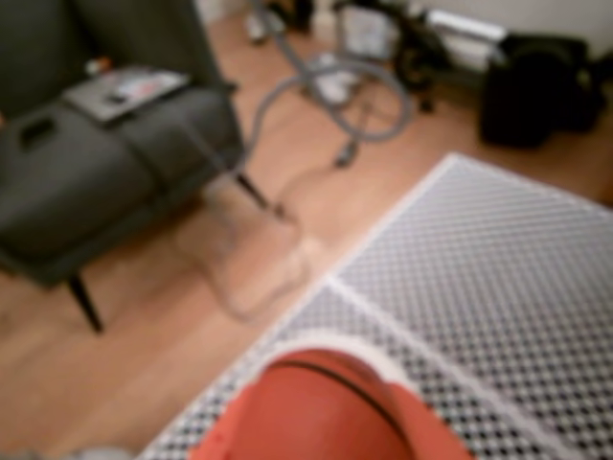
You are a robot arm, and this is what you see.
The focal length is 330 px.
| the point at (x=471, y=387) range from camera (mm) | 227 |
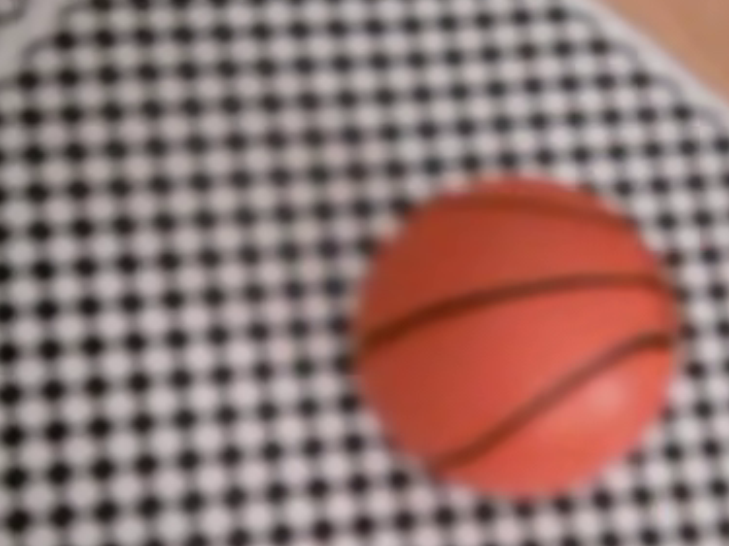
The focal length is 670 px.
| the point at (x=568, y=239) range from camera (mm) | 109 |
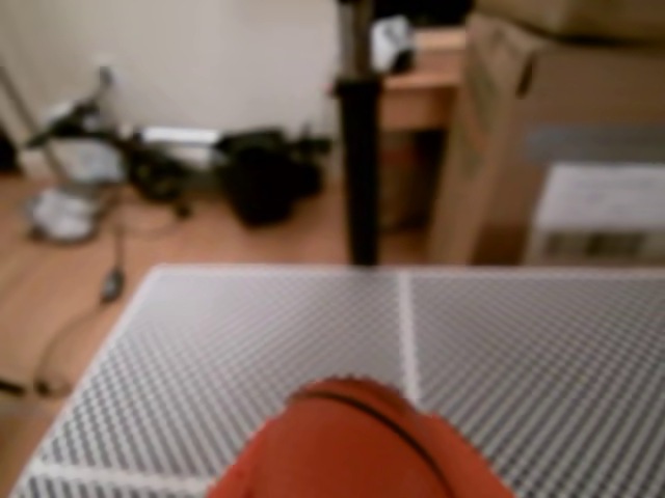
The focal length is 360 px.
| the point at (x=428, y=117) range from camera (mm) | 831 |
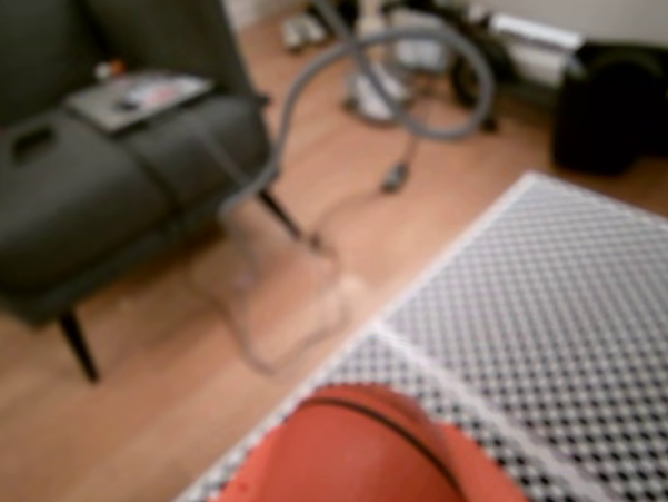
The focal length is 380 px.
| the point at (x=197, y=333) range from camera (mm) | 890 |
